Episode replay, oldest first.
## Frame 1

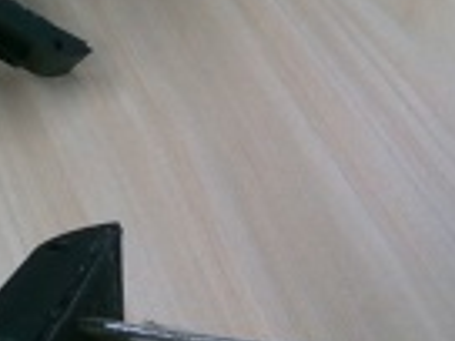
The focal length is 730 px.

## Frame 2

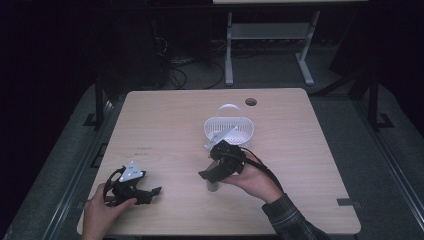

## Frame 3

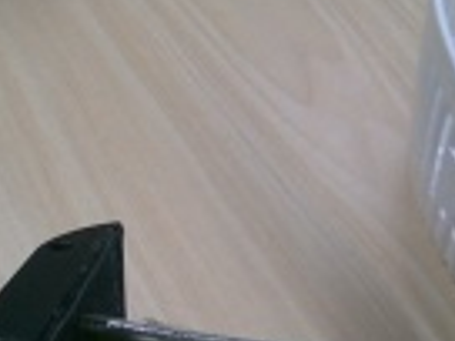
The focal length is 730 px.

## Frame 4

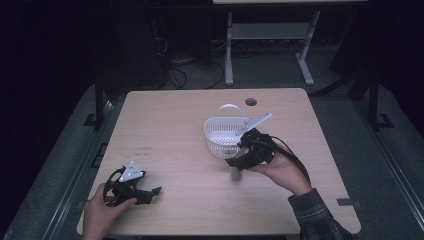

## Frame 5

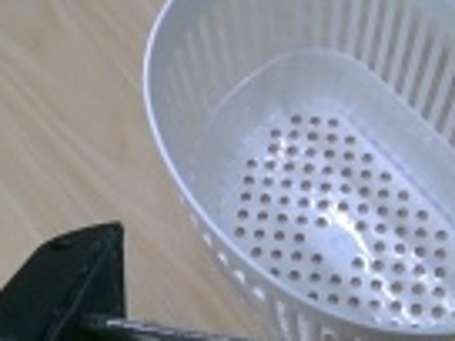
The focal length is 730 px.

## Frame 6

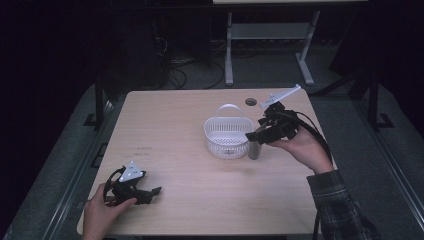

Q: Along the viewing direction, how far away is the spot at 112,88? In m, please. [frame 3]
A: 0.295 m.
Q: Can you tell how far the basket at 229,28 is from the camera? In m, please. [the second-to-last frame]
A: 0.282 m.
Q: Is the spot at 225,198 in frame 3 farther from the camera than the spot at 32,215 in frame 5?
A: No.
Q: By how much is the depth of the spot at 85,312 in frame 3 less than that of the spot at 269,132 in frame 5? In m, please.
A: 0.252 m.
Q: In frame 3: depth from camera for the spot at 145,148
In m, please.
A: 0.281 m.
